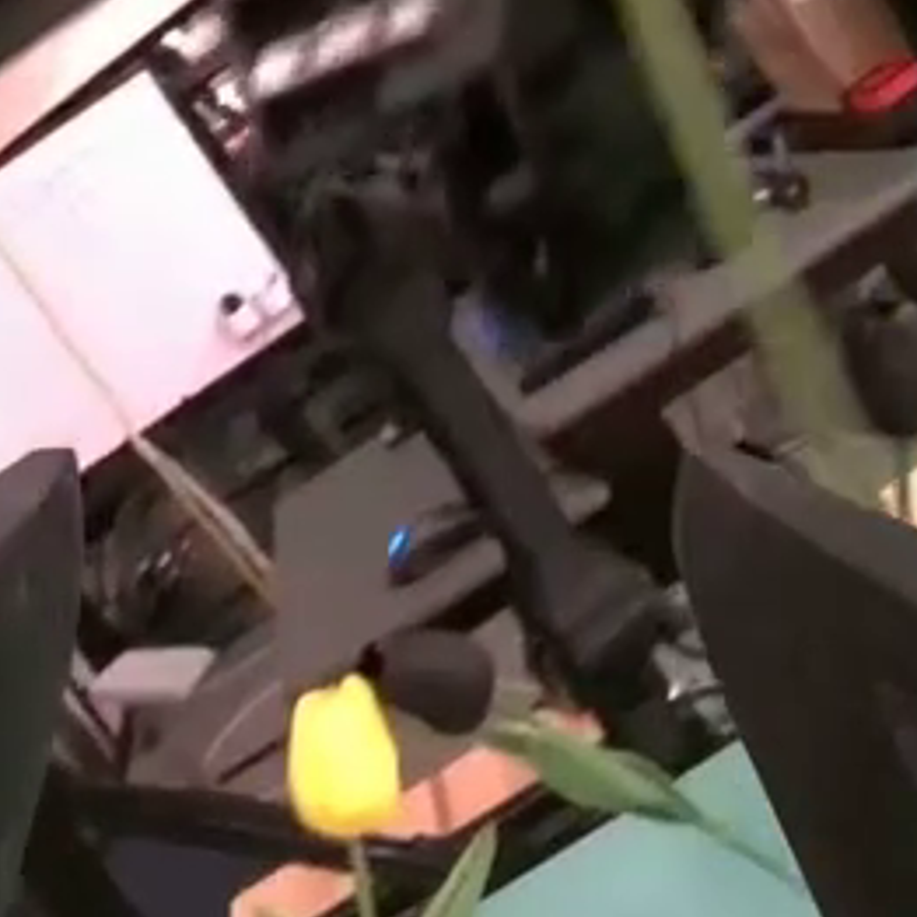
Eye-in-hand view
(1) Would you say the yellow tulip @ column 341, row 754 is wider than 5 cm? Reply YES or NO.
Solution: NO
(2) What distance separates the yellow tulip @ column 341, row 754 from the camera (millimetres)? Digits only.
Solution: 369
